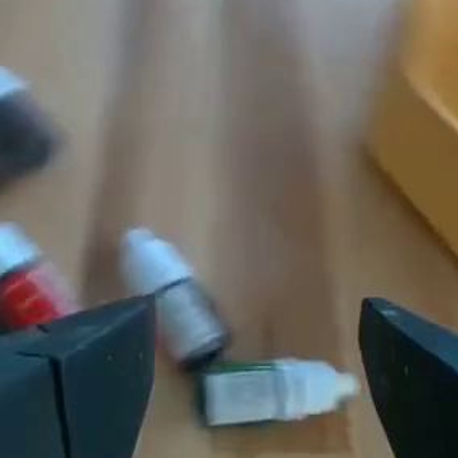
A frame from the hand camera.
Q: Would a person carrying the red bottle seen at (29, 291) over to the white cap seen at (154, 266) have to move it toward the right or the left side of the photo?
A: Right.
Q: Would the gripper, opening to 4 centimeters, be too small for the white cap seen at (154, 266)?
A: No.
